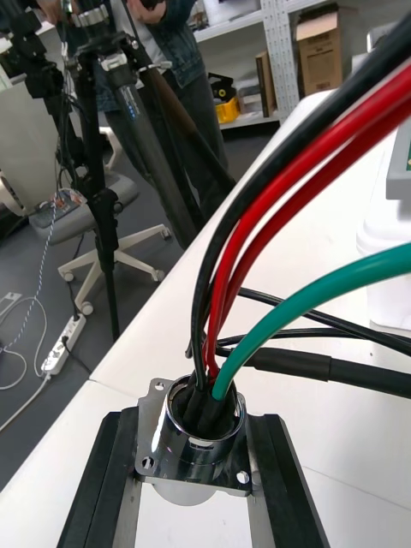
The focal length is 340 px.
Q: Would the surface at (23, 402) be farther from the viewpoint than the surface at (320, 20)?
1. No
2. Yes
A: 1.
Q: Distance, the surface at (210, 312) to the surface at (359, 163)?
1. 0.6 meters
2. 0.2 meters
3. 0.3 meters
A: 1.
Q: If I'm looking through this camera, how far away is the surface at (289, 84)?
1. 1.0 meters
2. 2.3 meters
3. 1.6 meters
A: 2.
Q: distance from camera to the surface at (279, 56)?
1. 2.3 meters
2. 3.3 meters
A: 1.
